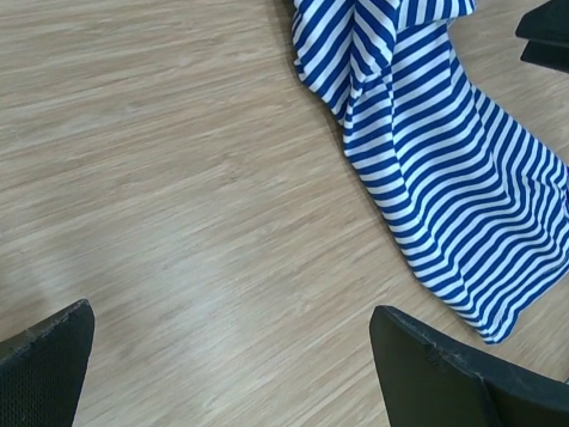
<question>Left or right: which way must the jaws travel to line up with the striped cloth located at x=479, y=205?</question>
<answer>right</answer>
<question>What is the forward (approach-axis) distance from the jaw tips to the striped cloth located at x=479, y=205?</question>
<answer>15.6 centimeters</answer>
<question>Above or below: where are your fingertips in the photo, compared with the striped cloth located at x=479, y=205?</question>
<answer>below</answer>
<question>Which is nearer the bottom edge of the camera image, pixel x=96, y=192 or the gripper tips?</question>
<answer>the gripper tips</answer>
